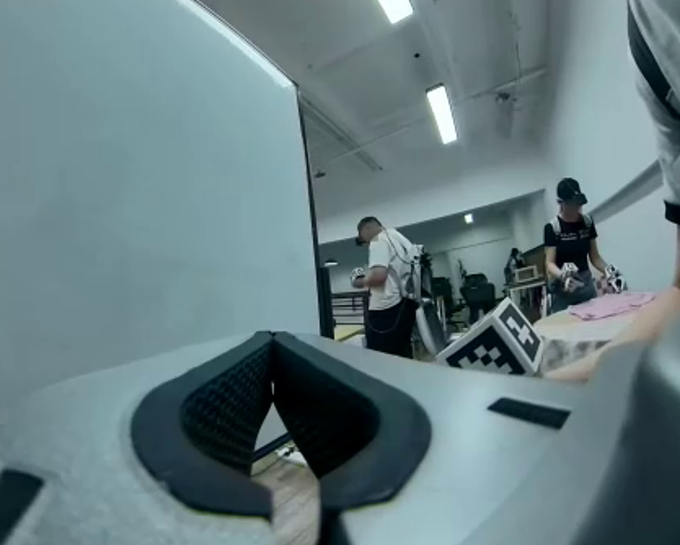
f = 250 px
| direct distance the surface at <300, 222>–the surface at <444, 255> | 469.6 centimeters |
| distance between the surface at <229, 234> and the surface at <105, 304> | 19.7 centimeters |
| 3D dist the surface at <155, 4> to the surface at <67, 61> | 25.5 centimeters |
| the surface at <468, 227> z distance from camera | 447.8 centimeters |
